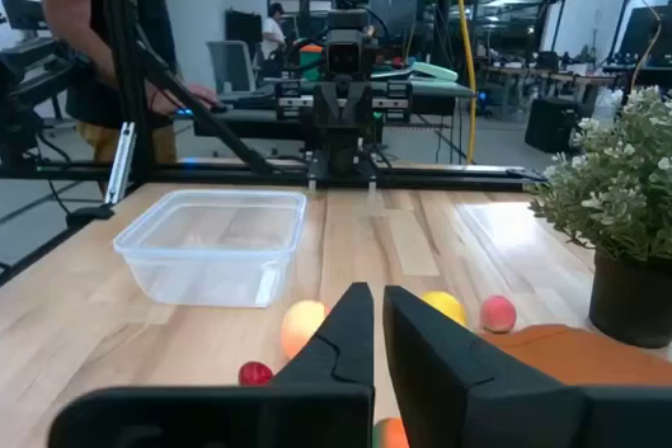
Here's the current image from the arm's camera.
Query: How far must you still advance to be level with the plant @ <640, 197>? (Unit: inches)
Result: approx. 7.5 inches
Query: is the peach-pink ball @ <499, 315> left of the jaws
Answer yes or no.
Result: no
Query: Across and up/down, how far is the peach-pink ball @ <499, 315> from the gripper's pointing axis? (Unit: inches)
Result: right: 5.6 inches, down: 5.7 inches
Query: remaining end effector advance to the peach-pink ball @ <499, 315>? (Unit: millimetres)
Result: approx. 226 millimetres
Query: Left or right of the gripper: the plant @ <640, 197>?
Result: right
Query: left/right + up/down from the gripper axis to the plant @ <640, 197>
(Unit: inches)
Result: right: 8.4 inches, down: 0.9 inches
